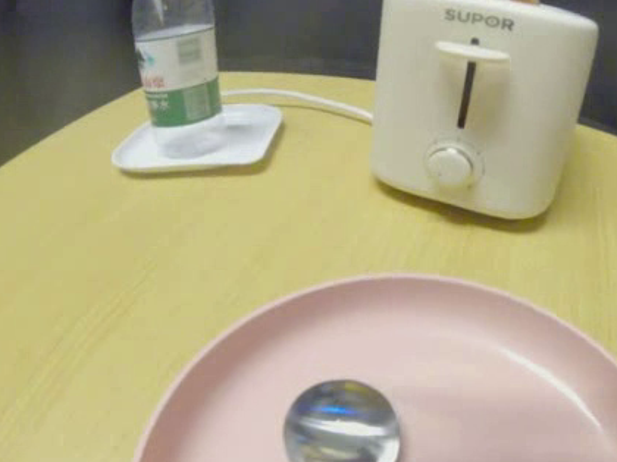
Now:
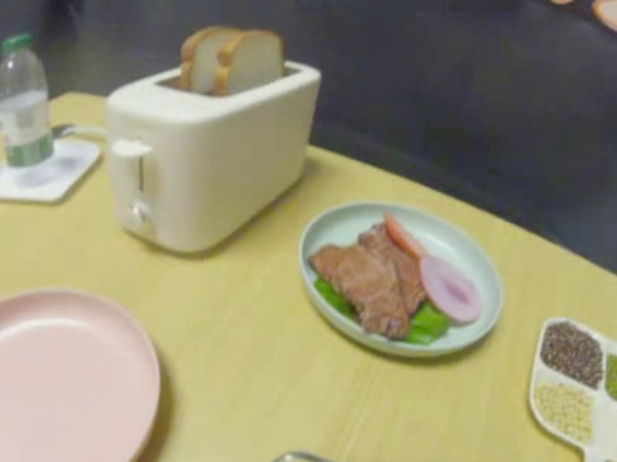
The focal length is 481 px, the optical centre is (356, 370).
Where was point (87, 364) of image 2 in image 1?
[488, 390]
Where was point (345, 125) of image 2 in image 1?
hidden
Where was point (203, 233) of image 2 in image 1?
[544, 189]
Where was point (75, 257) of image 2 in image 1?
[340, 232]
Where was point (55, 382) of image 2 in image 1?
[441, 430]
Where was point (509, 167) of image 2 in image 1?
out of view
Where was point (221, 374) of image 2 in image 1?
out of view
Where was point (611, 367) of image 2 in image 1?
out of view
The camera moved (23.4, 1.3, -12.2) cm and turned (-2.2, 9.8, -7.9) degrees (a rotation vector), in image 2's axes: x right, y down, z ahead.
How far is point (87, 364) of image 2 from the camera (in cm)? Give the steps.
Same point in image 1: (488, 390)
Lens distortion: too large to triangulate
Depth ≈ 34.0 cm
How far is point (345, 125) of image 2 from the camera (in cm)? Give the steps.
Same point in image 1: hidden, so can't triangulate
Depth ≈ 66.8 cm
